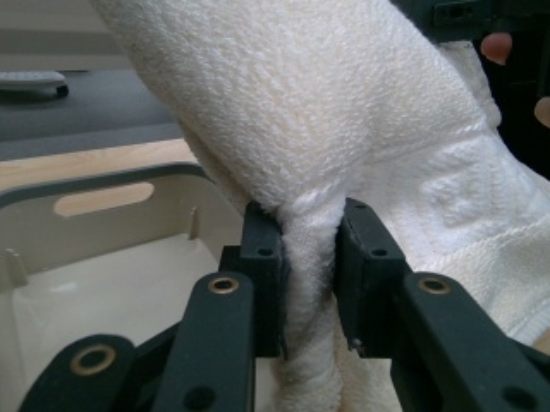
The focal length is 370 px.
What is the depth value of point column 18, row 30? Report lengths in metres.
Roughly 1.105 metres from the viewpoint.
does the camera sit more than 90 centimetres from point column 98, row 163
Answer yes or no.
no
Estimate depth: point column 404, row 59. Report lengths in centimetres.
The camera is 9.9 centimetres from point column 404, row 59.
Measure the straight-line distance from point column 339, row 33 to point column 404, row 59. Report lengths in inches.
I get 0.8 inches.
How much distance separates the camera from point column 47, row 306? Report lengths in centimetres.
29.8 centimetres or so.
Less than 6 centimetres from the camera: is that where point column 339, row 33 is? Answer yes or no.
no
